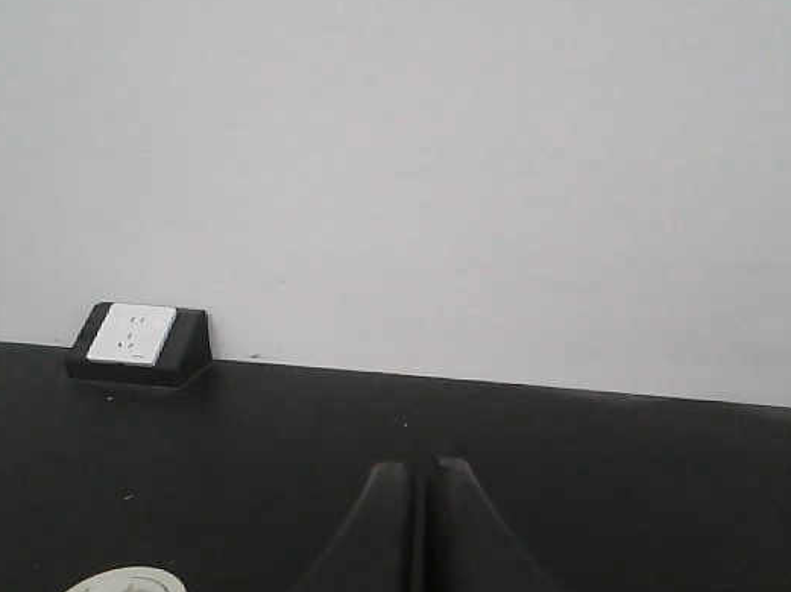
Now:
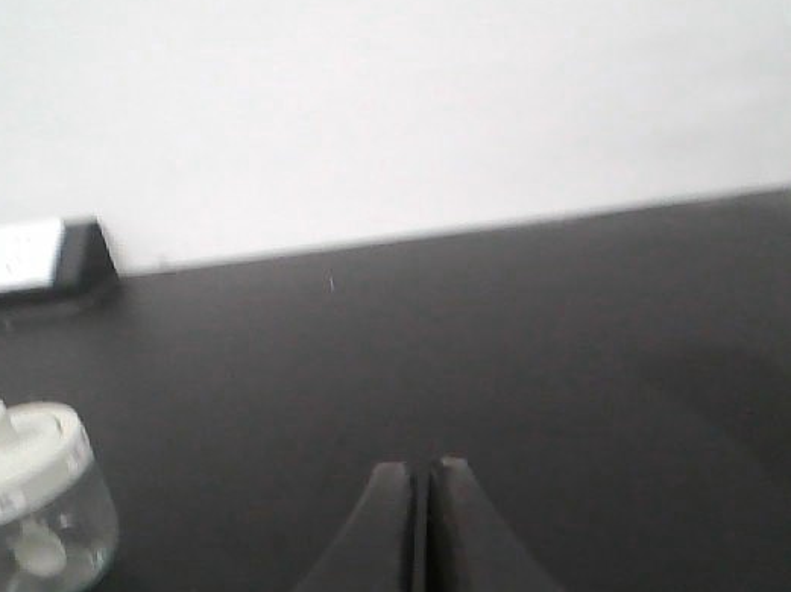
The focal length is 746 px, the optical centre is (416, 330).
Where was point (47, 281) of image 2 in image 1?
[151, 361]
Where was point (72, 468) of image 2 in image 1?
out of view
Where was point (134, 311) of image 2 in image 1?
[222, 410]
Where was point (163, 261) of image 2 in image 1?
[254, 357]
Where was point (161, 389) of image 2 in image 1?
[240, 515]
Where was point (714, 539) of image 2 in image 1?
out of view
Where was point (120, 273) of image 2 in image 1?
[214, 360]
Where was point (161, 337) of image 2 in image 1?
[244, 450]
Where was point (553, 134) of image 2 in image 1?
[636, 323]
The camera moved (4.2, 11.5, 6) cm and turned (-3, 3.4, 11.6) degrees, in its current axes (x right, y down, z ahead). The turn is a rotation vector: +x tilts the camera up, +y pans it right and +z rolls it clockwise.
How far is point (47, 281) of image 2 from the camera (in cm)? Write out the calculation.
In image 1: (151, 361)
Lens distortion: small
With the camera's turn undone = (151, 361) rotated by (3, -3.4, -11.6) degrees = (109, 381)
Shift in y = 381 - 281 = 100 px
Pixels from centre = 381 - 330 = 51 px
Depth = (focal length * move down - pixels from centre * move ahead) / shift = (746 * 11.5 - 51 * 6) / 100 = (8579 - 306) / 100 = 8273 / 100 = 82.7 cm
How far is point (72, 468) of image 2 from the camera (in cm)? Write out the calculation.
In image 1: out of view, so can't triangulate
Estimated depth: about 36.8 cm
